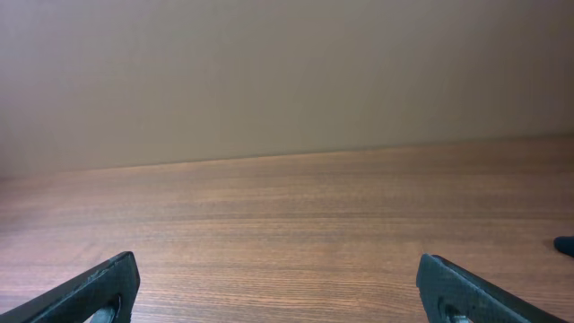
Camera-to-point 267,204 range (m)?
0.478 meters

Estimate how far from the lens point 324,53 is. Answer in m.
0.531 meters

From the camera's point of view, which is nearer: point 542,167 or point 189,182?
point 542,167

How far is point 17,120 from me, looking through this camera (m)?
0.709 meters

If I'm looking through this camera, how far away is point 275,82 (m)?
0.571 meters

